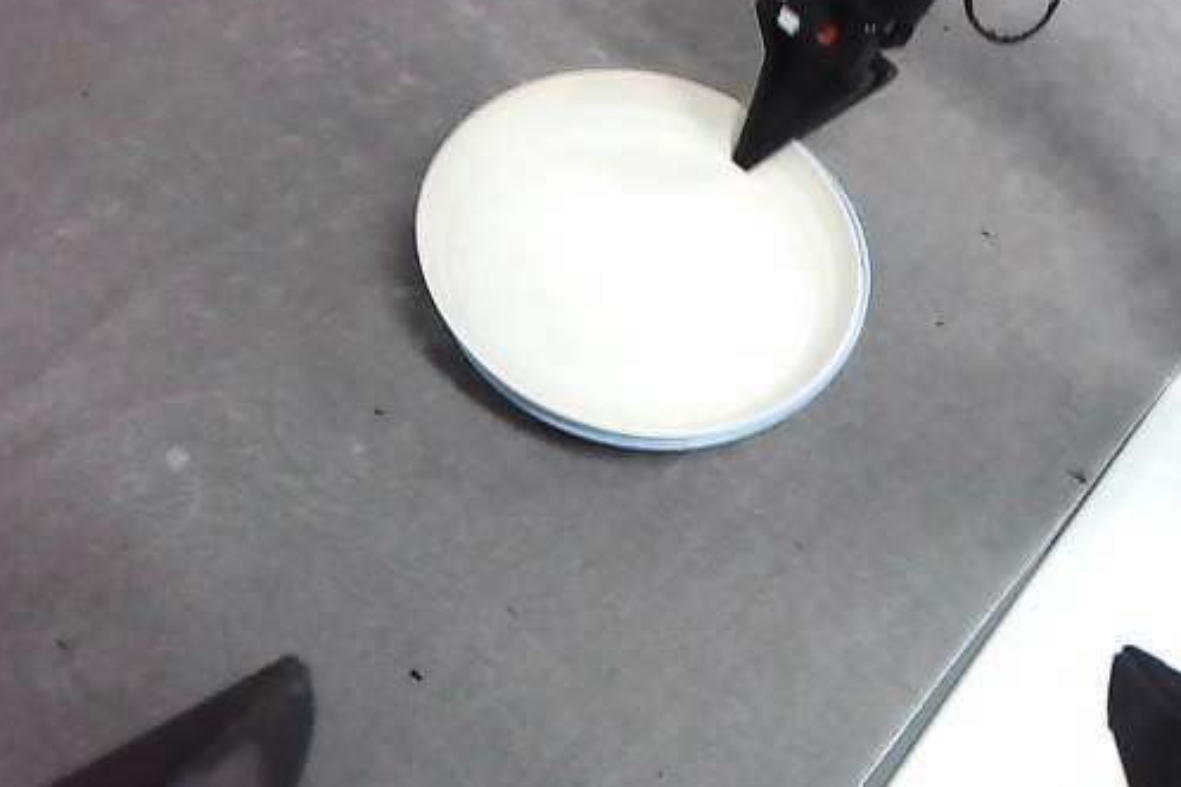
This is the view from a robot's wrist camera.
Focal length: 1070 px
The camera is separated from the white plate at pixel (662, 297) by 525 millimetres.
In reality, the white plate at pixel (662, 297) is 217 millimetres wide.
